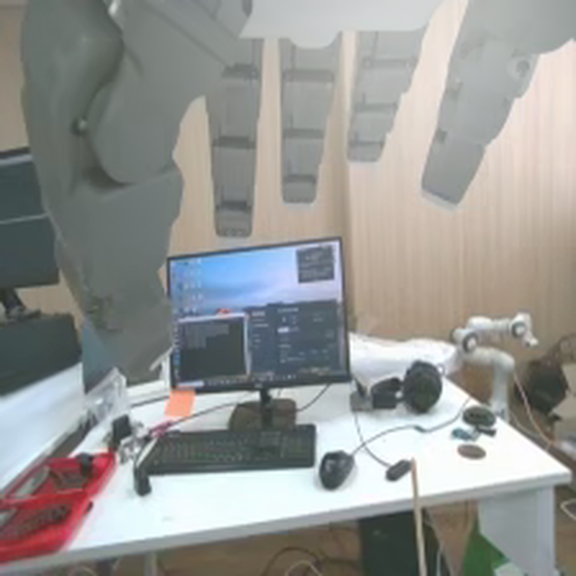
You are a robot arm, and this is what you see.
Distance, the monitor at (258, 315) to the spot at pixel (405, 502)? 55.1cm or so.
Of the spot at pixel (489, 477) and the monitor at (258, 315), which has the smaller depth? The spot at pixel (489, 477) is nearer the lens.
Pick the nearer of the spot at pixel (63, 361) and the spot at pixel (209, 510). Going with the spot at pixel (209, 510).
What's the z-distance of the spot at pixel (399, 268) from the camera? 255.3cm, roughly.
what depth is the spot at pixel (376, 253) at The camera is 252.8cm from the spot at pixel (376, 253).
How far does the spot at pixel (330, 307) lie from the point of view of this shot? Depth: 103.5cm.
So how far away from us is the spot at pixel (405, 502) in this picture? Estimated at 69.4cm.
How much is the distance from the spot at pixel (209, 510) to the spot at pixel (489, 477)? That's roughly 58.2cm.
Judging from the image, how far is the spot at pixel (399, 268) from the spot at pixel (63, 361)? 209.5cm or so.
